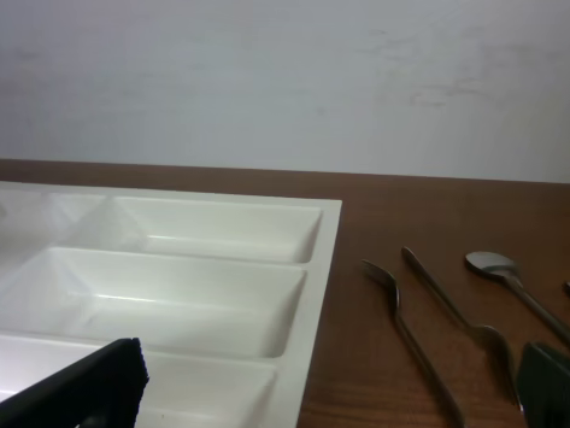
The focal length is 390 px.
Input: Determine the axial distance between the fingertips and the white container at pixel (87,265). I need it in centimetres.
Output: 23.4 centimetres.
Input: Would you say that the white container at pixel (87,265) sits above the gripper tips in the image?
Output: Yes.
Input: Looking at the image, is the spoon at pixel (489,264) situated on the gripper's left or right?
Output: Right.
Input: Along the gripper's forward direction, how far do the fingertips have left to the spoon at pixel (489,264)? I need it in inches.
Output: 10.9 inches.
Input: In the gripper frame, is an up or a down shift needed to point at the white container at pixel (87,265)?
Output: Down.
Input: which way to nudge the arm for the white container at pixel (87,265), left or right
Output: Left.
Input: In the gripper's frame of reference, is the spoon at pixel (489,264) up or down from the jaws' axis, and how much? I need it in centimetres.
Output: 14.3 centimetres down.
